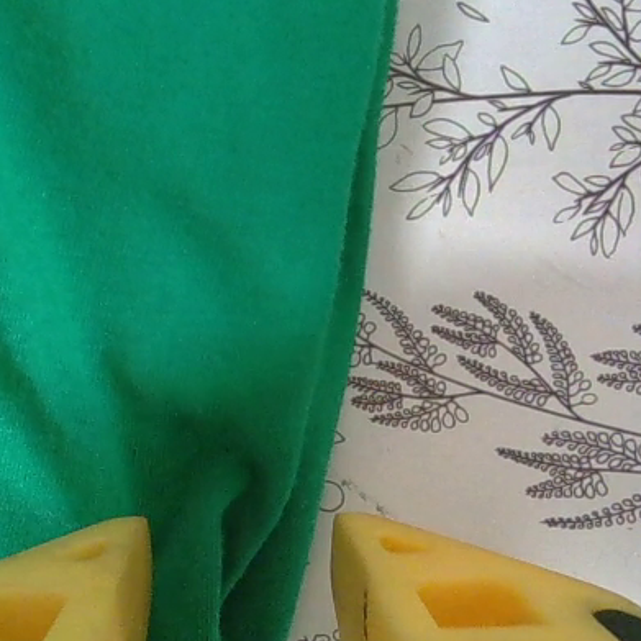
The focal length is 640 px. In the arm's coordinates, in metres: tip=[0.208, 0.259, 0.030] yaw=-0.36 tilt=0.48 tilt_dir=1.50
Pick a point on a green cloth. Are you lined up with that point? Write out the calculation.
Green cloth: pixel (41, 161)
Spot straight below the gripper: (252, 518)
Error right in the picture ~ -0.035 m
Error up in the picture ~ 0.061 m
Picture right, in the arm's axes = (cos(yaw), sin(yaw)) = (cos(-0.36), sin(-0.36)) = (0.936, -0.352)
Picture up, in the arm's axes = (-sin(yaw), cos(yaw)) = (0.352, 0.936)
Move = error right * picture right + error up * picture up = -0.035 * (0.936, -0.352) + 0.061 * (0.352, 0.936) = (-0.011, 0.069) m
New position = tip + move = (0.208, 0.259) + (-0.011, 0.069) = (0.197, 0.328) m
Length of the move = sqrt((-0.011)**2 + 0.069**2) = 0.070 m
Lined up (within 0.02 m)? 0.070 >= 0.02, so no
